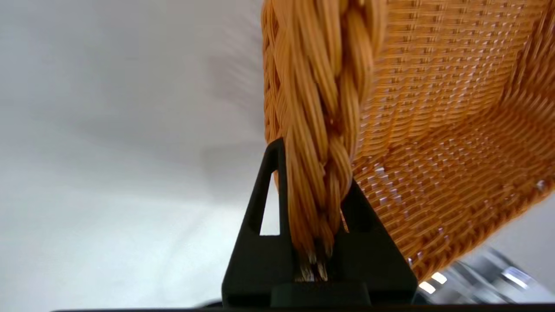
(1) quick q: point (200, 34) under 70 mm from the cam? Reply YES or NO.
Solution: NO
(2) quick q: point (56, 44) under 200 mm from the cam? Reply YES or NO.
Solution: YES
(3) quick q: point (149, 115) under 300 mm from the cam? Reply YES or NO.
Solution: YES
(4) quick q: point (164, 17) under 250 mm from the cam? Reply YES or NO.
Solution: YES
(5) quick q: point (106, 81) under 58 mm from the cam? Reply YES or NO.
Solution: NO
(6) quick q: point (65, 141) under 80 mm from the cam? Reply YES or NO.
Solution: NO
